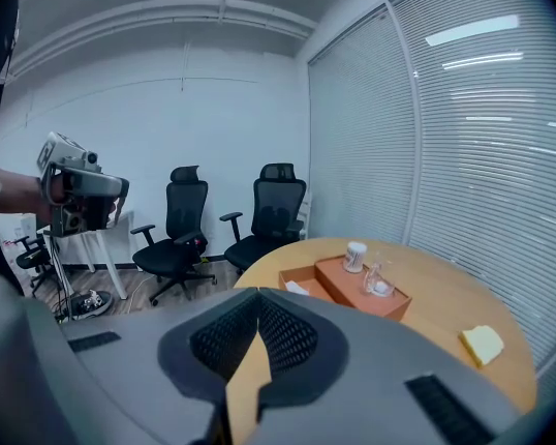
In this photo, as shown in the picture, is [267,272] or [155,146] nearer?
[267,272]

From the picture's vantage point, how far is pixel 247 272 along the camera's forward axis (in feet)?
1.699

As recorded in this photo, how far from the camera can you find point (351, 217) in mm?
1241

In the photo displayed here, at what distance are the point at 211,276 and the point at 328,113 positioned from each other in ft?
6.361

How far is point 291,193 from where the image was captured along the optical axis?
137.2 cm

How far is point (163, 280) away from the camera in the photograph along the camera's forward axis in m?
1.356

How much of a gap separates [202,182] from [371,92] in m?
1.525

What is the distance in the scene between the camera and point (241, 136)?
1.493 m

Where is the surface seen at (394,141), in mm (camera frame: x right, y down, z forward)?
(743, -491, 798)

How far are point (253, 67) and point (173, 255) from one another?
2138mm

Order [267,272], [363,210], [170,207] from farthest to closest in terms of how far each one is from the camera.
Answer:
[170,207] > [363,210] > [267,272]

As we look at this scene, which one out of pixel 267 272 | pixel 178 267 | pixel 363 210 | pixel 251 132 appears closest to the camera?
pixel 267 272

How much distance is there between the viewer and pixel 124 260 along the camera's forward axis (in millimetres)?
1341

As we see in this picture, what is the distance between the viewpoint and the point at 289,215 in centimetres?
138.7

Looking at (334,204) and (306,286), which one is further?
(334,204)

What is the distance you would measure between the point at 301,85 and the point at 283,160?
963 mm

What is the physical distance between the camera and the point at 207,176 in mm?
1497

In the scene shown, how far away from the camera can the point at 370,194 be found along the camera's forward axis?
1.049 meters

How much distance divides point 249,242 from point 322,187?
35.23 inches

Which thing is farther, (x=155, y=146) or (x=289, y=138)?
(x=289, y=138)

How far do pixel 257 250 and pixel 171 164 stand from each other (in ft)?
4.106

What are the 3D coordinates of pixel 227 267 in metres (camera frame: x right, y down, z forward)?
(-0.576, 0.532, 1.734)

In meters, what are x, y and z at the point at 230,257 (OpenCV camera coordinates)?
(-0.367, 0.277, 1.185)
